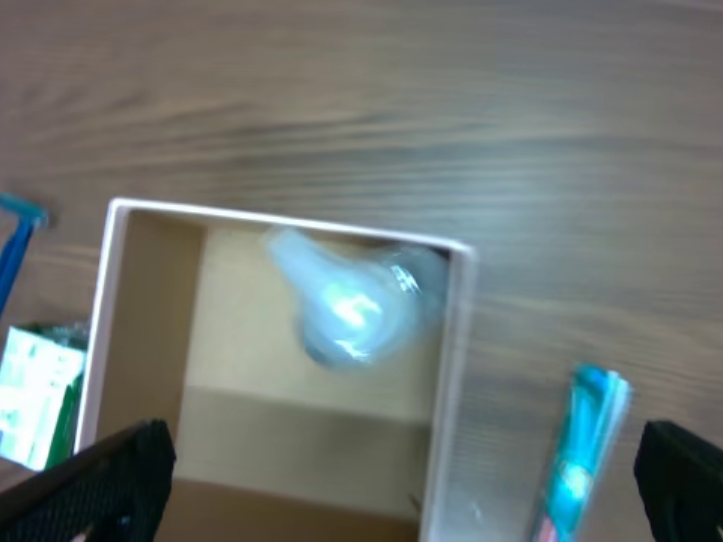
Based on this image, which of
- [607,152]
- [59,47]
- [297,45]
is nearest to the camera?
[607,152]

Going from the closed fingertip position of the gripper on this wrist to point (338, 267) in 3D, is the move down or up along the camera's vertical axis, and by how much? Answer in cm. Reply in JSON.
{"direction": "up", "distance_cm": 3.6}

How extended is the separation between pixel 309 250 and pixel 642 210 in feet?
0.83

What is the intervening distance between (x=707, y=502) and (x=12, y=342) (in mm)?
406

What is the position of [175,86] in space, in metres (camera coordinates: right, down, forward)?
(-0.137, -0.137, 0.370)

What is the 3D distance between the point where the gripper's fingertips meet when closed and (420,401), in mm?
249

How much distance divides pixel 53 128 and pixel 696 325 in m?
0.48

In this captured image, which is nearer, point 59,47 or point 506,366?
point 506,366

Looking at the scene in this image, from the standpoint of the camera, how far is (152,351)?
1.047 feet

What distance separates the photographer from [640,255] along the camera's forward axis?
318mm

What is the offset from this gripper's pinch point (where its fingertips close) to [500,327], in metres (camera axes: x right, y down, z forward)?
(0.089, 0.004, 0.235)

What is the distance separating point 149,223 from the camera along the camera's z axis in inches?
11.35

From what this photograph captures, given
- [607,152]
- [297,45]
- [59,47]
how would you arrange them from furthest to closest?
1. [59,47]
2. [297,45]
3. [607,152]

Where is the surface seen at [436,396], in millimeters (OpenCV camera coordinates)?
(52, 87, 334)

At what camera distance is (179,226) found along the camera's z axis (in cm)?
32.3

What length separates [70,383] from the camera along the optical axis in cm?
34.3

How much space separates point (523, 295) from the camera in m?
0.33

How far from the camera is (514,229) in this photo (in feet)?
1.09

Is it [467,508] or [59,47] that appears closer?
[467,508]

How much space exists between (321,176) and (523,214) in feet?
0.47

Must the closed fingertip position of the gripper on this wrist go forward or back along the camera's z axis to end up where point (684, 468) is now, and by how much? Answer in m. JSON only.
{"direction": "back", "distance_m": 0.019}

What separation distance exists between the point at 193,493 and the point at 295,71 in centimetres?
30.6

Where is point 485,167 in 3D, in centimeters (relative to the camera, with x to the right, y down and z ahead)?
(8.7, -7.2, 33.5)

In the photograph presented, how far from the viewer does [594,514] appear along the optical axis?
1.038 ft

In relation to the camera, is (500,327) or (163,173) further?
(163,173)

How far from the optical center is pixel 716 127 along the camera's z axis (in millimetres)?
313

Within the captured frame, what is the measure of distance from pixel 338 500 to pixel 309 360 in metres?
0.10
